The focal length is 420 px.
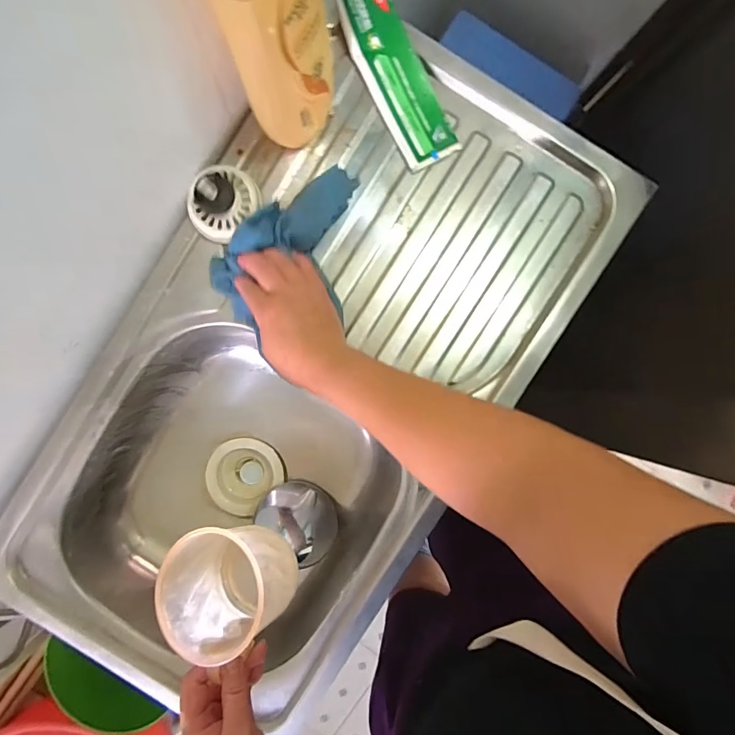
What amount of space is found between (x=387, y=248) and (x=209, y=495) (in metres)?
0.39

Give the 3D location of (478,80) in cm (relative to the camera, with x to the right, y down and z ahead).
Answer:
(11.1, -29.1, 45.4)

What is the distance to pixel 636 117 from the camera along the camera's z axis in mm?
748

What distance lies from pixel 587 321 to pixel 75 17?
0.79m

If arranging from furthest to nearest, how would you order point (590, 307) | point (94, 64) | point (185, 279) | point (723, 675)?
point (590, 307)
point (185, 279)
point (94, 64)
point (723, 675)

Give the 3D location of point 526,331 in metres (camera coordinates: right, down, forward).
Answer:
(0.167, -0.037, 0.468)

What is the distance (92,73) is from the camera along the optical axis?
339 millimetres

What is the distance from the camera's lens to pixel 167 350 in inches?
17.81

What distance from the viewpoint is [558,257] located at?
47.3 centimetres

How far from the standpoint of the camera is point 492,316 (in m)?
0.47

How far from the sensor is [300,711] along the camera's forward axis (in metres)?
1.14

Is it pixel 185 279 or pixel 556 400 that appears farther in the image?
pixel 556 400

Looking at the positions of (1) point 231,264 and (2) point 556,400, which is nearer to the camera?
(1) point 231,264

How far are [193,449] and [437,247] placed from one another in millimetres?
394

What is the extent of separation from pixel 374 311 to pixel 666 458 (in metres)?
0.54

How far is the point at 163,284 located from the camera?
434 millimetres

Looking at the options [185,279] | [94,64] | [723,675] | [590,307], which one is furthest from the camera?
[590,307]

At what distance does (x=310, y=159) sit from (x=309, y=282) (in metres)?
0.14

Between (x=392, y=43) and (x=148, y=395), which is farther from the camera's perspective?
(x=148, y=395)

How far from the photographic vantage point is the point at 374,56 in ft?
1.45

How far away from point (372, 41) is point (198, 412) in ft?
1.51

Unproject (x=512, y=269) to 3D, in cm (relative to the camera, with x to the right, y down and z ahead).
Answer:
(15.1, -10.3, 46.9)

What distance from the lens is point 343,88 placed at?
0.45 meters
